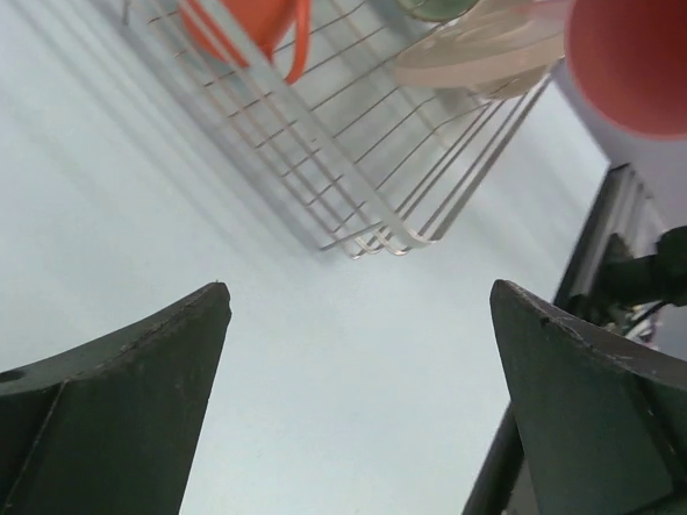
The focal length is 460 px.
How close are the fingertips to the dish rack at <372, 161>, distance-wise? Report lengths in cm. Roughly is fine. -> 32
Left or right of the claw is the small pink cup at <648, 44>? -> right
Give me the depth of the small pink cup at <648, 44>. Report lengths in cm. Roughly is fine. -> 20
